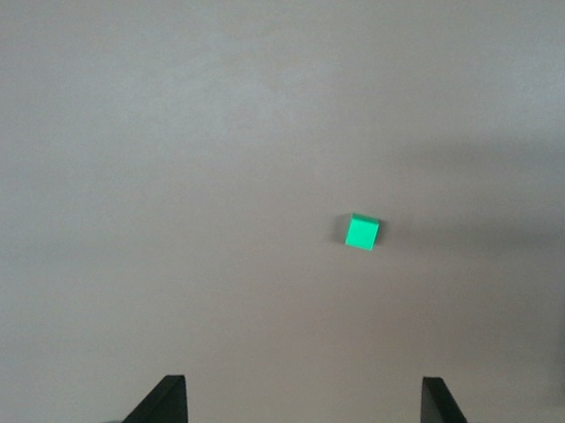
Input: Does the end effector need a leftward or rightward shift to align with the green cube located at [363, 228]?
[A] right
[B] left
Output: A
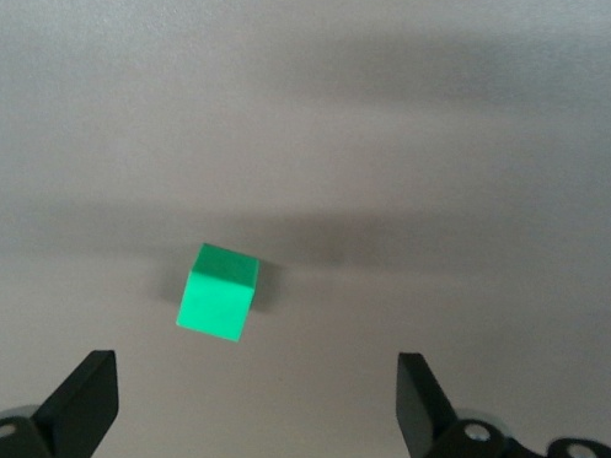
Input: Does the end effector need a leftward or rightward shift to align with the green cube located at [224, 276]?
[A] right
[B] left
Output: B
